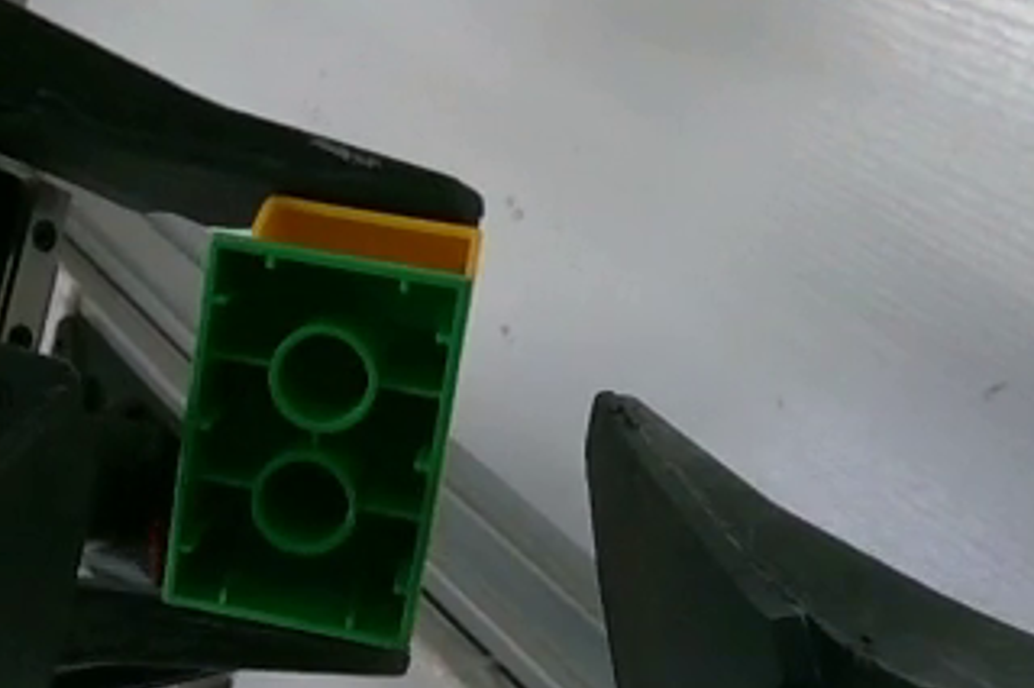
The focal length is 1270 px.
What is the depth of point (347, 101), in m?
0.491
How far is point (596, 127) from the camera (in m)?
0.396
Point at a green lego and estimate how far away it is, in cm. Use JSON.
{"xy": [324, 379], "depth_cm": 15.8}
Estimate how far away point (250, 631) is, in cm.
17.4
